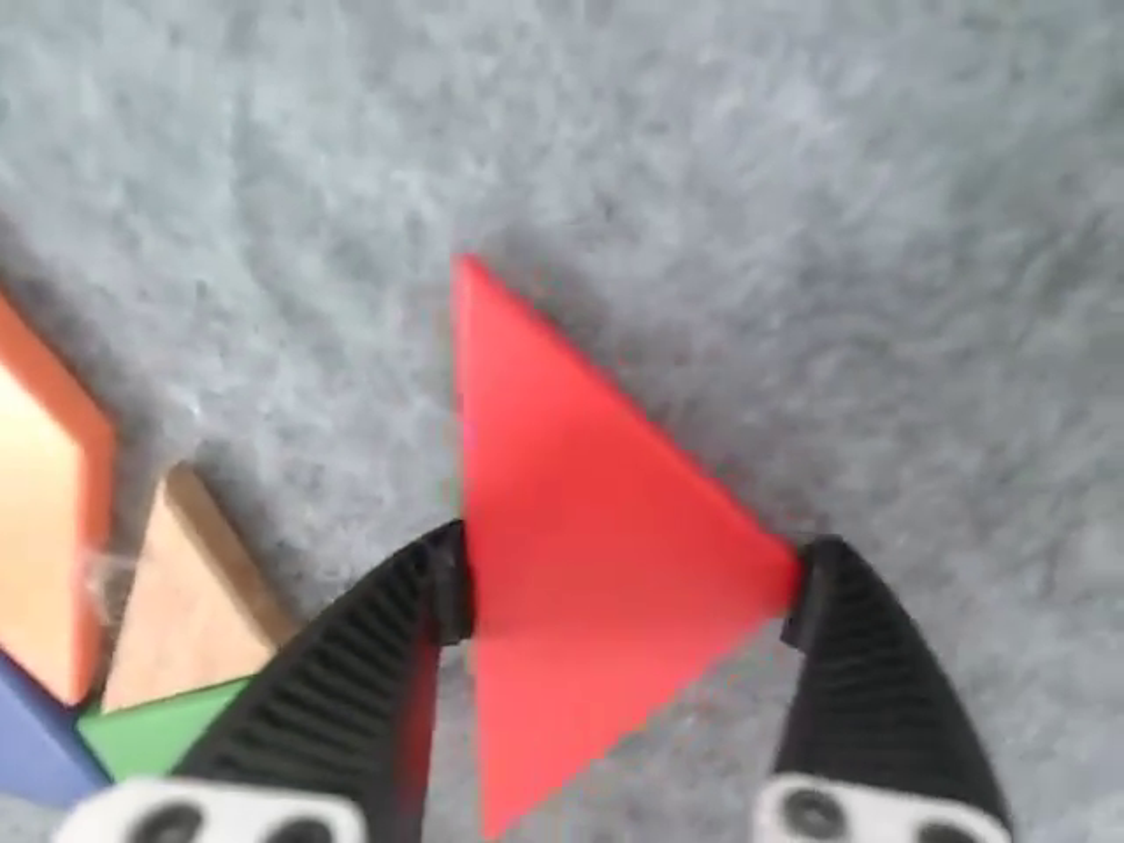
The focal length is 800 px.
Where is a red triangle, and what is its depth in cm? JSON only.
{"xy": [622, 571], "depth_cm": 11.2}
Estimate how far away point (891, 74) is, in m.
0.09
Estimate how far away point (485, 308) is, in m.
0.10
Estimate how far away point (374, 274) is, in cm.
10.2
